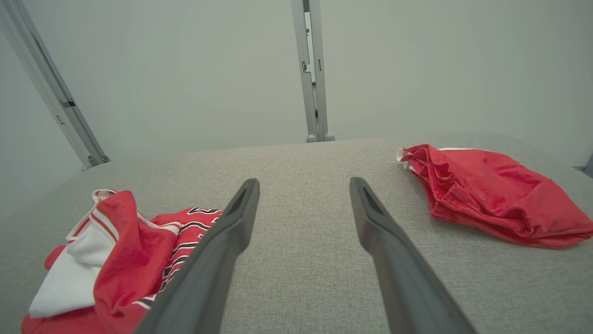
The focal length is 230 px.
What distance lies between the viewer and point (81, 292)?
0.222 metres

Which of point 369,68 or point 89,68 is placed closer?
point 369,68

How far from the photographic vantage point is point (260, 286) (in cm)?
22.9

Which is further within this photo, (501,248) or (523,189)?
(523,189)

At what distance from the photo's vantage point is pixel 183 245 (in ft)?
0.776

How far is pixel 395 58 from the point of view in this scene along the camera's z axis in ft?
2.369

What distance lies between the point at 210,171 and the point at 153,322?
1.365 feet

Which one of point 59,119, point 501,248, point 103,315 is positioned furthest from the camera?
point 59,119

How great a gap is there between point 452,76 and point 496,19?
0.602ft

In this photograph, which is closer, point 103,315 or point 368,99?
point 103,315

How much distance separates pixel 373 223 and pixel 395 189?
0.870 feet

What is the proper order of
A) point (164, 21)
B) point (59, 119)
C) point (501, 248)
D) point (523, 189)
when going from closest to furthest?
point (501, 248) < point (523, 189) < point (164, 21) < point (59, 119)

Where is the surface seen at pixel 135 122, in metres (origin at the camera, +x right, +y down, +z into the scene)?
(-0.679, -0.185, 0.951)

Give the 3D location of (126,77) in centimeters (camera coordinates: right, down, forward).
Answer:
(-64.8, -34.1, 85.6)

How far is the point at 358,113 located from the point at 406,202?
58.8 cm

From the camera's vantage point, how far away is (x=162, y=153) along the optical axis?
3.300 feet

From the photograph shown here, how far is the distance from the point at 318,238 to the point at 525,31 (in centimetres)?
88.6

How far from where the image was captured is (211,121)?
36.00 inches

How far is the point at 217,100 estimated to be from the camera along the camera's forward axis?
2.847ft

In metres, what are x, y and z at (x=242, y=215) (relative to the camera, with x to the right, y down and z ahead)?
(-0.020, 0.019, 0.086)

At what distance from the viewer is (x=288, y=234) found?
0.910 ft

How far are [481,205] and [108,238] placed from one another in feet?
1.309

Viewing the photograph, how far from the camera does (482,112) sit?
2.502 ft
